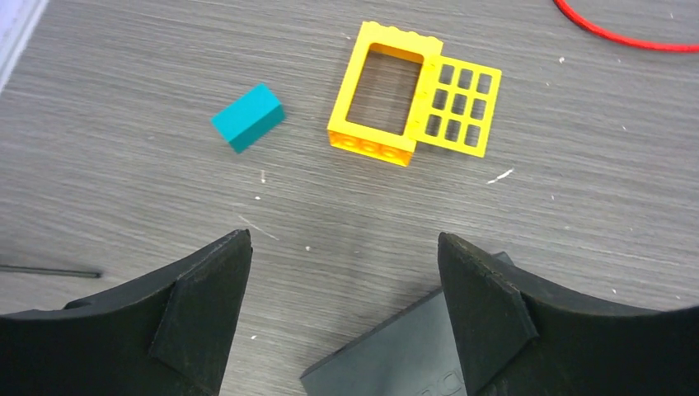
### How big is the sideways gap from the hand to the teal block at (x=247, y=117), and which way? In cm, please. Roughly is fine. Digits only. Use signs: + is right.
-7

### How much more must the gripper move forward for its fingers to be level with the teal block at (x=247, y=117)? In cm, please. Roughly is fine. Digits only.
14

